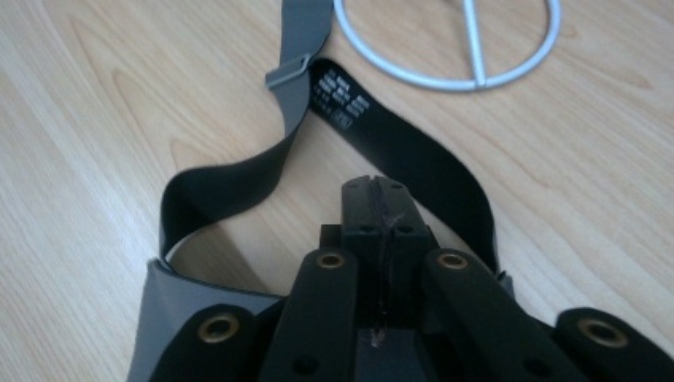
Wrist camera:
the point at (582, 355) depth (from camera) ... 0.05 metres.
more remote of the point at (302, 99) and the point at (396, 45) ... The point at (396, 45).
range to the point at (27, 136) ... 0.18 metres.
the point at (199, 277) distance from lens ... 0.16 metres.
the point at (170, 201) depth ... 0.15 metres.
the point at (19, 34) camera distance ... 0.20 metres.
